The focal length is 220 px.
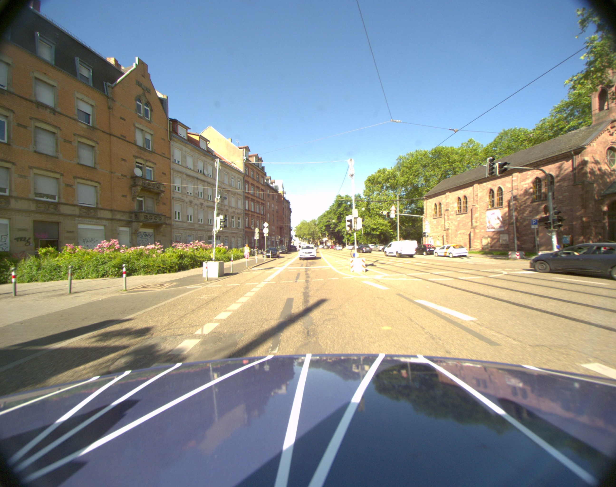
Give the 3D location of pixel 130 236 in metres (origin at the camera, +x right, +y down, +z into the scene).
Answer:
(-17.31, -0.95, 21.00)

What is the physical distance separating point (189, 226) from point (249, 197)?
15679 mm

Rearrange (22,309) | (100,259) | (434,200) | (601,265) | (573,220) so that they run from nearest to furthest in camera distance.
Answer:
(22,309) < (601,265) < (100,259) < (573,220) < (434,200)

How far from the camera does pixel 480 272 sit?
13275mm

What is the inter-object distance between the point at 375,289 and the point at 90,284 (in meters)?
12.1

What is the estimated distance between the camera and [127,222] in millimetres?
20647

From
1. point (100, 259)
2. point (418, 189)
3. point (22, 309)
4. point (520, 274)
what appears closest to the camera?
point (22, 309)

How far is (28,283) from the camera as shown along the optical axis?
31.0 ft

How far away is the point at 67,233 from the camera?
16.7 m

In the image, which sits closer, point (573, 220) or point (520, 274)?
point (520, 274)

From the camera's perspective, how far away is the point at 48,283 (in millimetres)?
9626

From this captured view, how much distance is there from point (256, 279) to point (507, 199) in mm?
30024

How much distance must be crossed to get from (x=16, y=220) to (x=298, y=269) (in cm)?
1892

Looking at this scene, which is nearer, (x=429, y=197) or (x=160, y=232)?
(x=160, y=232)

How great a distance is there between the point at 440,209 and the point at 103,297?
40.3m

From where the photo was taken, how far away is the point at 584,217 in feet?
61.6

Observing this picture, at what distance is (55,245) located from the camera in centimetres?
1639

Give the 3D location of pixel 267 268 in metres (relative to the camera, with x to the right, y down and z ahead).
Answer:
(-3.10, 1.66, 16.27)

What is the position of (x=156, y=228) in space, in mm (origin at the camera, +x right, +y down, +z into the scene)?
(-16483, -1848, 23406)

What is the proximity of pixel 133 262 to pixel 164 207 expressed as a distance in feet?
51.8

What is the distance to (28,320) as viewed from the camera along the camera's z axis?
5.22 m

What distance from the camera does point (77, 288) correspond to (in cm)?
876

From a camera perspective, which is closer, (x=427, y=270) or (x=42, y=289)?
(x=42, y=289)
